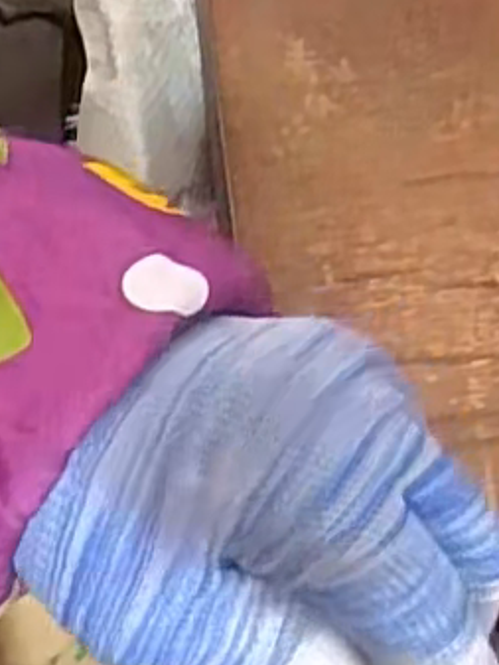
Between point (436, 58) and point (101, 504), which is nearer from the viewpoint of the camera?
point (101, 504)

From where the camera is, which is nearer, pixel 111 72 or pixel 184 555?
pixel 184 555

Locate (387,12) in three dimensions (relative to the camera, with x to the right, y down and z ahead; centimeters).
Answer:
(5.2, -12.1, 43.1)

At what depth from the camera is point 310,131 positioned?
1.318ft

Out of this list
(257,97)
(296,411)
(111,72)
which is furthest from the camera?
(111,72)

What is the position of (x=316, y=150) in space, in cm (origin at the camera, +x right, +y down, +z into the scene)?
(2.3, -6.4, 39.8)

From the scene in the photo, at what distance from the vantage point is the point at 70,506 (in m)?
0.194

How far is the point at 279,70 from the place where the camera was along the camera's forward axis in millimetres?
420

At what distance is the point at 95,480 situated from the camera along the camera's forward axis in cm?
19.2

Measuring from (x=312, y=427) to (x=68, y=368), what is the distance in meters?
0.045

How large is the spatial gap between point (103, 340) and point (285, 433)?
3.9 cm

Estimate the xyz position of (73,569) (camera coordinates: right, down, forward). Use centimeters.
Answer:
(-3.1, 4.2, 19.7)

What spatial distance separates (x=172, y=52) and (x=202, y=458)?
292mm

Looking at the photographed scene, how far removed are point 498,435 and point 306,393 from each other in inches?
6.24

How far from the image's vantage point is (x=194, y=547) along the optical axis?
19.1cm

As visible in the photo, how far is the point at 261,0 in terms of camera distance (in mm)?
448

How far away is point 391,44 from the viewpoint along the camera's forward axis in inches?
16.62

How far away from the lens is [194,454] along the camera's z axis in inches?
7.31

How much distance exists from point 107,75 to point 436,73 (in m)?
0.135

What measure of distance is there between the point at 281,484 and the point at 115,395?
1.34 inches

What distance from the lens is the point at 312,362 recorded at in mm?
191

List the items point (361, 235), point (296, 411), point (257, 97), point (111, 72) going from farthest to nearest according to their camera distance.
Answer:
1. point (111, 72)
2. point (257, 97)
3. point (361, 235)
4. point (296, 411)

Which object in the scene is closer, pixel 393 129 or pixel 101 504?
pixel 101 504
